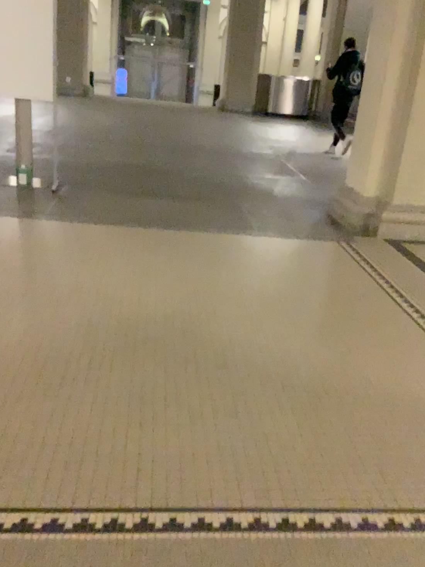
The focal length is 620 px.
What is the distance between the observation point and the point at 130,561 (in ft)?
5.16

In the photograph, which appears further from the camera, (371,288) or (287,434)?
(371,288)

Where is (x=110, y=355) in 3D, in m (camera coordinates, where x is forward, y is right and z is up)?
(2.64, -0.43, -0.31)

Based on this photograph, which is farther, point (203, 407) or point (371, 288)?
point (371, 288)

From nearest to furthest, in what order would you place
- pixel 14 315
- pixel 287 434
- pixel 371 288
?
1. pixel 287 434
2. pixel 14 315
3. pixel 371 288

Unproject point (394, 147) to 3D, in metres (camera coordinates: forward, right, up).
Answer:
(4.98, 1.46, 1.09)

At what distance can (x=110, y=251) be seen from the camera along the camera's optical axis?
395 cm

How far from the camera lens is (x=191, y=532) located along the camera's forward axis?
168 centimetres

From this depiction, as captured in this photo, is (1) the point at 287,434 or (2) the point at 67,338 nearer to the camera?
(1) the point at 287,434

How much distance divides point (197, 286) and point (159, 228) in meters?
1.19

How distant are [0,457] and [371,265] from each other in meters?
3.03

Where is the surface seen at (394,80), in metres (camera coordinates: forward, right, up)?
(4.88, 1.42, 1.59)

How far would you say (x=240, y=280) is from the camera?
12.1 feet

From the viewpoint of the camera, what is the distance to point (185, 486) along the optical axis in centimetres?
186

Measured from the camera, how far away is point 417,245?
4.93 metres

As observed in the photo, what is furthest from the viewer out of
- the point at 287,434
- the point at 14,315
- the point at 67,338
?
the point at 14,315

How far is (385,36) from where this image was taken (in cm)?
489

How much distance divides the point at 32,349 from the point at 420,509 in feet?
5.38

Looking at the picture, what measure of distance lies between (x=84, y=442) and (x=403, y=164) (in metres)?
3.80

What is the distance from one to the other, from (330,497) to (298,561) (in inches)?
11.7

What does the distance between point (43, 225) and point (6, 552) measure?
10.2ft

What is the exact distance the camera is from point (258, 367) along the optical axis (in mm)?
2665

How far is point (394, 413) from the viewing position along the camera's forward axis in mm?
2383
